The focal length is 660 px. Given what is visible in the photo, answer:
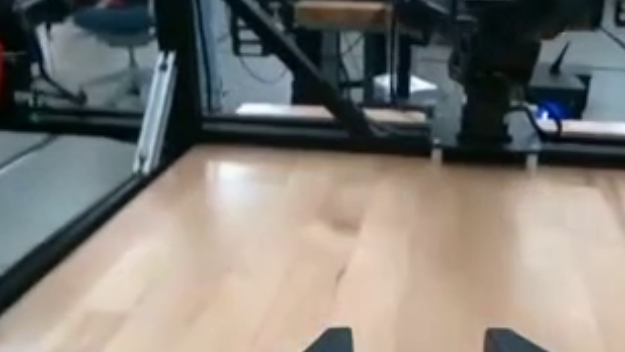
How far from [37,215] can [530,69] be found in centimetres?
239.0

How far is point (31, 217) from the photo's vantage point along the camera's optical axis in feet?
8.732

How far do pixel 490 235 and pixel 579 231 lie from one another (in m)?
0.085

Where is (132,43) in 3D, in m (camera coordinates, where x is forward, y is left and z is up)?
(3.873, 1.000, 0.732)

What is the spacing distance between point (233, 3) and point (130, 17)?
322.5cm

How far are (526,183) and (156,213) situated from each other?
0.379m

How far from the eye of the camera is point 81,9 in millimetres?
3810

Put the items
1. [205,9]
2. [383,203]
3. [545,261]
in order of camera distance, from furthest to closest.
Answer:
[205,9] > [383,203] > [545,261]

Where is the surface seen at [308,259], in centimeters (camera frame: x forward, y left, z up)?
(54.1, 0.3, -7.0)

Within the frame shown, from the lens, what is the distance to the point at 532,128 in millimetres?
766

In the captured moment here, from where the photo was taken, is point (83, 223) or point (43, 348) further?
point (83, 223)

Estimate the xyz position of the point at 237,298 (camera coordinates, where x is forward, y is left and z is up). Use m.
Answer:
(0.486, 0.055, -0.091)

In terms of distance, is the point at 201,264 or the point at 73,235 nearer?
the point at 201,264

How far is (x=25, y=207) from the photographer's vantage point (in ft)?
9.032

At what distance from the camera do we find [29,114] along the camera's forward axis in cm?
87.9

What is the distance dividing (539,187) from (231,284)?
0.354 meters

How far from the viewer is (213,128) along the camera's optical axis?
82.7cm

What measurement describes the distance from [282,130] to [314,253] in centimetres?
29.4

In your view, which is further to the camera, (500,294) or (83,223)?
(83,223)

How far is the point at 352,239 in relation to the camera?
1.876 feet

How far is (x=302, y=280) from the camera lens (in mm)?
510

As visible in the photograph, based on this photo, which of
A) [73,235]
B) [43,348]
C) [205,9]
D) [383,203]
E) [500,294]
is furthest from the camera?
[205,9]

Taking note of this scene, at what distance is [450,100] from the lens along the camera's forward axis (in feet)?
2.906
